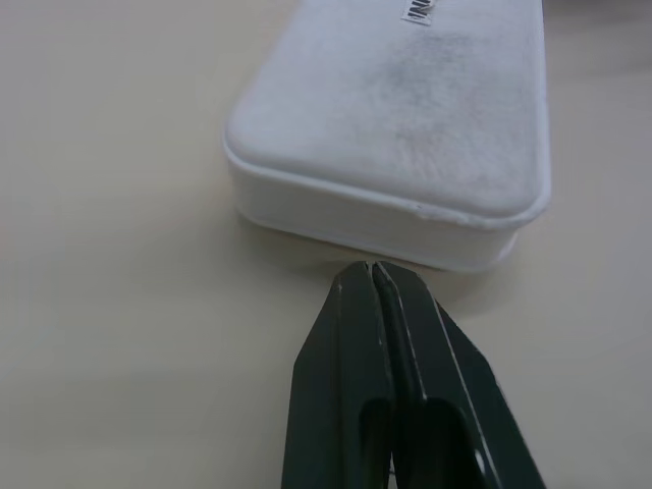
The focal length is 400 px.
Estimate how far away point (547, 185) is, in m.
0.087
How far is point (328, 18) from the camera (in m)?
0.112
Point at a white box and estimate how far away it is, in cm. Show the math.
Pixel: (388, 134)
Edge pixels: (224, 136), (547, 136)
Apparent size = 547 − 224 = 323 px
Actual size ≈ 7.5 cm
Depth = focal length × actual size / apparent size = 400 × 7.5 / 323 = 9.3 cm
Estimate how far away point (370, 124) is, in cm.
9.1
